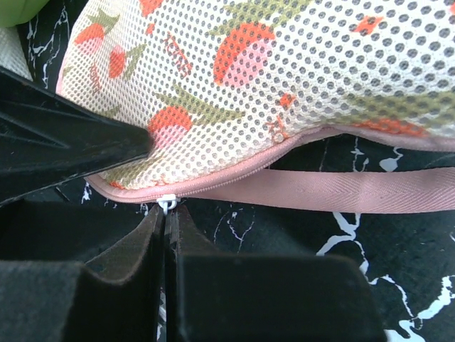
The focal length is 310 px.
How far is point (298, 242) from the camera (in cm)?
18.1
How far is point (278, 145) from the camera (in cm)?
11.3
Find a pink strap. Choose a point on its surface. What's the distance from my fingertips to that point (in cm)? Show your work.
Where the fingertips would meet: at (166, 209), depth ≈ 14.9 cm
Pink strap: at (446, 188), depth ≈ 13.4 cm
Forward = object depth - fingertip depth = 13.4 - 14.9 = -1.5 cm
Right of the fingertips ≈ 12.4 cm
Down from the fingertips ≈ -1.1 cm
Straight-line distance = sqrt(forward^2 + right^2 + down^2) = sqrt((-1.5)^2 + 12.4^2 + (-1.1)^2) = 12.5 cm
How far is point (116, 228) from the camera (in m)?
0.185
